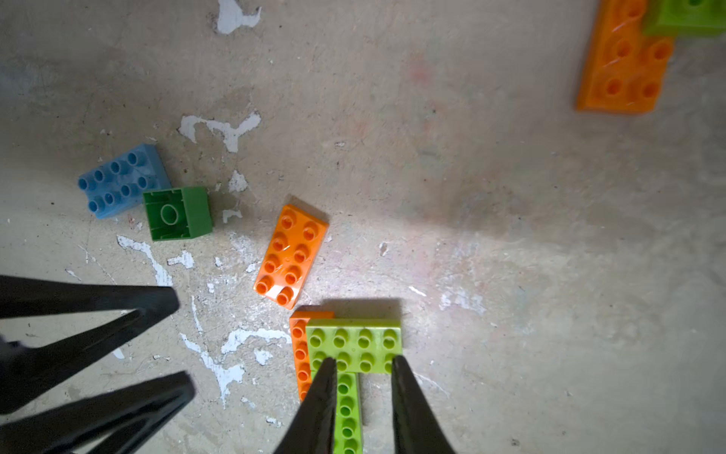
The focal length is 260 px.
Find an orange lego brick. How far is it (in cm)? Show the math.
Pixel: (298, 235)
Opposite edges: (272, 299), (307, 213)
Size in pixels = √((307 - 272)² + (299 - 213)²) = 93 px
Real size ≈ 6.4 cm
Distance from the camera = focal length · real size / size in pixels = 260 · 6.4 / 93 = 17.9 cm
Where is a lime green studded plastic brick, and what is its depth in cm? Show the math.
Pixel: (361, 342)
Opposite edges: (308, 345), (401, 346)
Size in pixels = √((401 - 308)² + (346 - 345)²) = 93 px
Real size ≈ 6.1 cm
Distance from the camera = focal length · real size / size in pixels = 260 · 6.1 / 93 = 17.1 cm
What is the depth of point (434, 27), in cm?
14.5
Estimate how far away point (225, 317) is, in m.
0.203
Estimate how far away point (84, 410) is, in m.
0.078
